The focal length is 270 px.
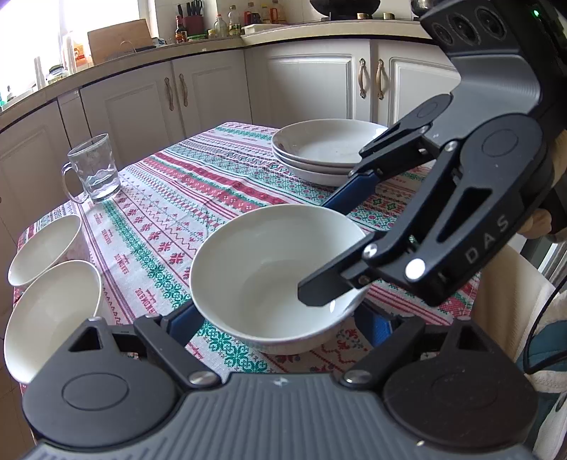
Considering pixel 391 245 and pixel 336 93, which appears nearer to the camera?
pixel 391 245

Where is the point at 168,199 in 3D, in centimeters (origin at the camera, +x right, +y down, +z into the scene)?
(-15.4, -5.4, 33.5)

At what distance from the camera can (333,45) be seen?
2.367 feet

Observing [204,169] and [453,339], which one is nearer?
[453,339]

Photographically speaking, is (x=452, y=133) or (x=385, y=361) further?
(x=452, y=133)

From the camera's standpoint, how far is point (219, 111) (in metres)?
1.068

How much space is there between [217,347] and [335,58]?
37.24 inches

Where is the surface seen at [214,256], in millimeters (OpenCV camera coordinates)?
(-43, 12, 169)

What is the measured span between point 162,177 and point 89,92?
2.163ft

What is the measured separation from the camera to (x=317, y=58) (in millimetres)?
799

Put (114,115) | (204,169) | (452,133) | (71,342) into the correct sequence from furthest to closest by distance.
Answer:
1. (114,115)
2. (204,169)
3. (452,133)
4. (71,342)

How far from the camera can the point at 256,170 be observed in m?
0.363

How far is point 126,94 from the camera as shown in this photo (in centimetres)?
73.5

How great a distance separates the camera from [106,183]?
1.157 feet

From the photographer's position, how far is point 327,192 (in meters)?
0.302

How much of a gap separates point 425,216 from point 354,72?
878 millimetres

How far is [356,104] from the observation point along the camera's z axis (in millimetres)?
816

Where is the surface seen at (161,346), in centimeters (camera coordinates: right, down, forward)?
(-3.8, 3.5, 7.3)

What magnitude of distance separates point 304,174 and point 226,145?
0.246m

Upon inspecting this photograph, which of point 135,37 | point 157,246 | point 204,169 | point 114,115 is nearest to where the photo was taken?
point 157,246

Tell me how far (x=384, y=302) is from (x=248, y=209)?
0.174 metres

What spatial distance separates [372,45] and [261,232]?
0.823 m

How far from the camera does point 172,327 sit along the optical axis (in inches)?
4.18
